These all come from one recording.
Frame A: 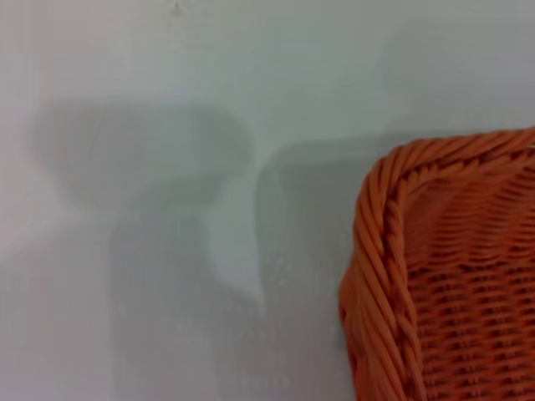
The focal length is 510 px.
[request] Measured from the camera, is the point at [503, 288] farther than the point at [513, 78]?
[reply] No.
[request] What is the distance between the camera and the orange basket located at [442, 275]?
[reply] Approximately 257mm.
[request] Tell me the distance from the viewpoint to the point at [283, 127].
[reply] Approximately 274mm.
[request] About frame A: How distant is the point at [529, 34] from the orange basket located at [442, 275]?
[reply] Approximately 176mm.
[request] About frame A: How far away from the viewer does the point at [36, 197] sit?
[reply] Approximately 240mm.
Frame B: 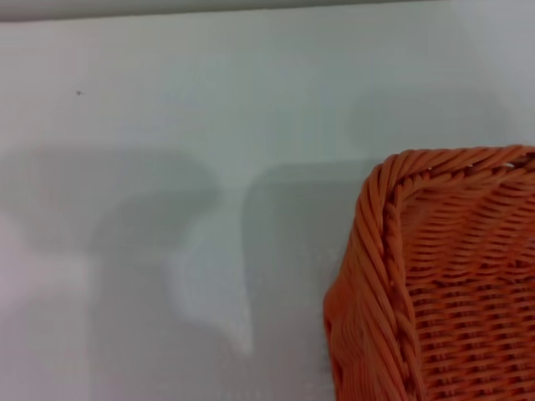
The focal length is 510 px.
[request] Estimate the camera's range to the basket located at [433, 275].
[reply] Approximately 261mm.
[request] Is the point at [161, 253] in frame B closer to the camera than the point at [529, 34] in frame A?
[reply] Yes.
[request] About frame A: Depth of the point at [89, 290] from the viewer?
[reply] Approximately 234mm.
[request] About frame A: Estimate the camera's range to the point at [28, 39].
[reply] Approximately 260mm.
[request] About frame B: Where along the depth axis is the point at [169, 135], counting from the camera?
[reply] Approximately 275mm.
